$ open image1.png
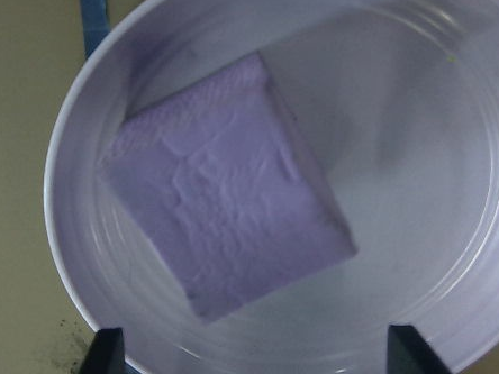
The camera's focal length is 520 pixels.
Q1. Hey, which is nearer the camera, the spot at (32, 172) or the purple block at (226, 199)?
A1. The purple block at (226, 199).

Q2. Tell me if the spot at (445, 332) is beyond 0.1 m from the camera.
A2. Yes.

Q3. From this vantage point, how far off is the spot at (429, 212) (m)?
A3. Around 0.227 m.

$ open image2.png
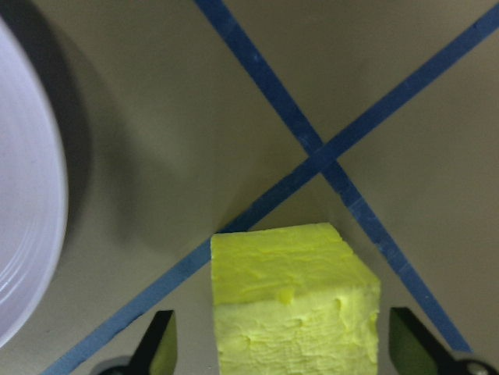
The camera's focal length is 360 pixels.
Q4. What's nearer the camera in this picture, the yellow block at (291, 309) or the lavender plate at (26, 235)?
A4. The yellow block.

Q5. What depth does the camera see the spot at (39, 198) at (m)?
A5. Around 0.153 m.

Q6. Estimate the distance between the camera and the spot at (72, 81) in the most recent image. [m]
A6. Around 0.156 m.

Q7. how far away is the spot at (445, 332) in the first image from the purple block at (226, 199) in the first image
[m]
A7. Around 0.139 m.

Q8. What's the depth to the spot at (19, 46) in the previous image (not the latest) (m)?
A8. Around 0.191 m.

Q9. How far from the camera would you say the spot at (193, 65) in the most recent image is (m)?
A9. Around 0.161 m.

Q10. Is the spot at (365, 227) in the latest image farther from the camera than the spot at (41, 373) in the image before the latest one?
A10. No.

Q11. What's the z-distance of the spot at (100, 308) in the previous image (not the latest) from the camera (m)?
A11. Around 0.217 m.

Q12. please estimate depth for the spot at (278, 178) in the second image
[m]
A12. Around 0.179 m.

